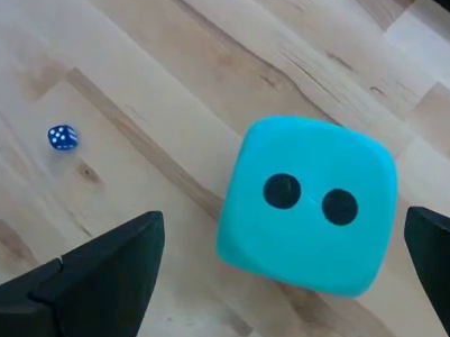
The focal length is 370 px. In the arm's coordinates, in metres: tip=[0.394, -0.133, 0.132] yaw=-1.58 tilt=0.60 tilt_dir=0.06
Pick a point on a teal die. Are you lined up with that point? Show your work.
Teal die: at (308, 206)
Going straight down, the gripper lands at: (288, 239)
Error right in the image ≈ 0.009 m
Error up in the image ≈ 0.016 m
Image right, in the arm's axes = (cos(yaw), sin(yaw)) = (cos(-1.58), sin(-1.58)) = (-0.009, -1.000)
Image up, in the arm's axes = (-sin(yaw), cos(yaw)) = (1.000, -0.009)
Move = error right × image right + error up × image up = 0.009 × (-0.009, -1.000) + 0.016 × (1.000, -0.009) = (0.016, -0.009) m
Goal = tip + move = (0.394, -0.133) + (0.016, -0.009) = (0.410, -0.142) m
Length of the move = √(0.016² + (-0.009)²) = 0.018 m
Lined up (within 0.02 m)? 0.018 < 0.02, so yes
